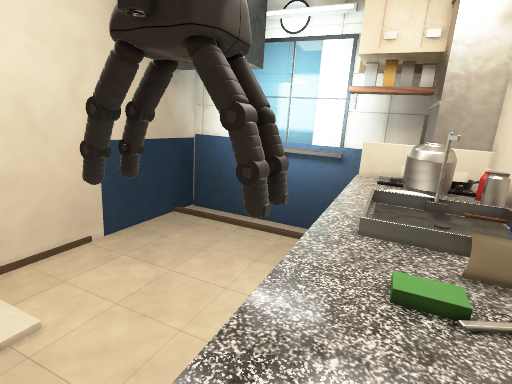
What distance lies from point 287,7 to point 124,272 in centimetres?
323.6

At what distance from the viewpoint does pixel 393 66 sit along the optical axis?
2.614 meters

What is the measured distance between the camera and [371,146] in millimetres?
2178

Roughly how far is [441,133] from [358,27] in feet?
5.647

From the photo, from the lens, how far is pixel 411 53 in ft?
7.769

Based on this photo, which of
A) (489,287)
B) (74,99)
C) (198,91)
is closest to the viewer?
(489,287)

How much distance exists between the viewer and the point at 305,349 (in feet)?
1.572

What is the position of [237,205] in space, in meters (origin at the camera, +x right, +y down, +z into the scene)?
(-0.256, 0.187, 4.111)

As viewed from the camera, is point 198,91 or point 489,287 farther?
point 198,91

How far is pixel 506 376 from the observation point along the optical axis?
452 mm

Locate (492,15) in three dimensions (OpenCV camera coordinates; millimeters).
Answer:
(1467, -1094, 1843)

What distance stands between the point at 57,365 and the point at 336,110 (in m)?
3.225

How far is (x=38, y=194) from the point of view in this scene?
8.087ft

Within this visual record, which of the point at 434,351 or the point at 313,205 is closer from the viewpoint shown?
the point at 434,351

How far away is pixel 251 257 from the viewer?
286.1 centimetres

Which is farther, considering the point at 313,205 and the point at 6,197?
the point at 313,205

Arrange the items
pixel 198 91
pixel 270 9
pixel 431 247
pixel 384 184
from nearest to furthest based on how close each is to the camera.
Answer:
pixel 431 247 → pixel 384 184 → pixel 270 9 → pixel 198 91

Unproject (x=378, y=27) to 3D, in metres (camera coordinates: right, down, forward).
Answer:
(0.990, -1.329, 2.401)

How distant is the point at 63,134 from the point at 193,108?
188.3cm

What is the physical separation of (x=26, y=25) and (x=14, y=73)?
1.222 ft

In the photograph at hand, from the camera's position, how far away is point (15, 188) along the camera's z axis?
230.5 centimetres

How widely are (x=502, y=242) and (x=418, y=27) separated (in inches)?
86.95

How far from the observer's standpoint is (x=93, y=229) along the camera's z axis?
9.813ft
